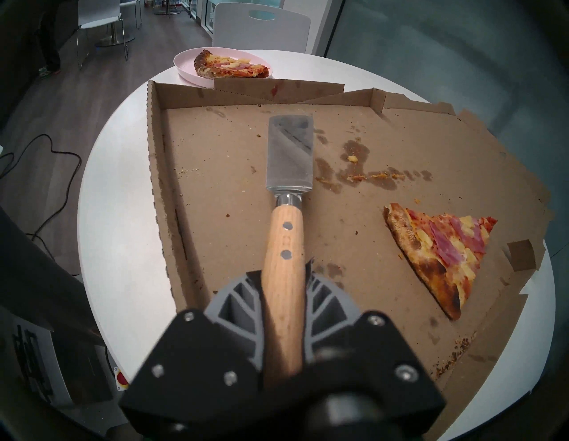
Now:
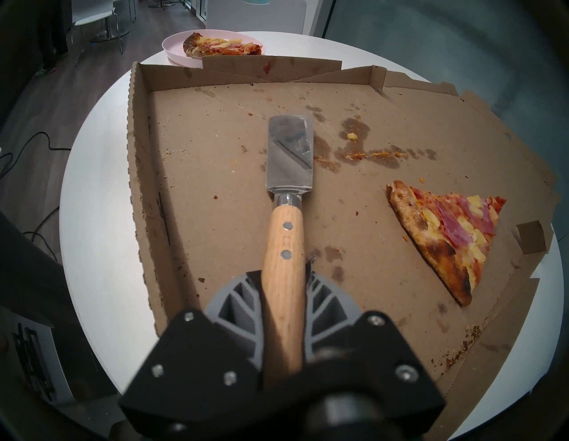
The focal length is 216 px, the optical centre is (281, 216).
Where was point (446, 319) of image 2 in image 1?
[437, 332]
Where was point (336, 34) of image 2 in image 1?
[337, 53]
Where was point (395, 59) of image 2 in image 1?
[395, 79]
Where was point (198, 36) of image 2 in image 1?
[208, 53]
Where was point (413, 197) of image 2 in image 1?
[408, 218]
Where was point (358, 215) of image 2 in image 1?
[358, 234]
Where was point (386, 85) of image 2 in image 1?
[386, 106]
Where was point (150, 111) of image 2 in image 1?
[164, 129]
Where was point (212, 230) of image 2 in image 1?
[225, 246]
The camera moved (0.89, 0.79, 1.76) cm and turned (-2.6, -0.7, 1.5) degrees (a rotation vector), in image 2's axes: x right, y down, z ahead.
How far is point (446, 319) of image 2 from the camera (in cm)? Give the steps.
In image 1: (437, 332)
Lens distortion: too large to triangulate
Depth ≈ 16.1 cm
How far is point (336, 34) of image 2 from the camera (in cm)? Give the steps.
In image 1: (337, 53)
Lens distortion: too large to triangulate
Depth ≈ 98.2 cm
